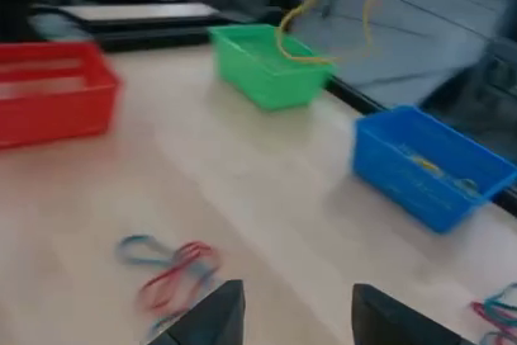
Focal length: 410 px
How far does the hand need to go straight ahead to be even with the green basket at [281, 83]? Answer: 0.445 m or so.
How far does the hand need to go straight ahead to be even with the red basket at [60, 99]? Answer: 0.297 m or so.
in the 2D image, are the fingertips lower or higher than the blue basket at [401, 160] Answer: In the 2D image, the fingertips appear lower than the blue basket at [401, 160].
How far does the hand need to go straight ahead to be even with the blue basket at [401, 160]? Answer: 0.306 m or so.
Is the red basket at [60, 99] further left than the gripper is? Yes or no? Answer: yes
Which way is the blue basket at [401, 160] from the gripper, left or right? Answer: I'd say right.
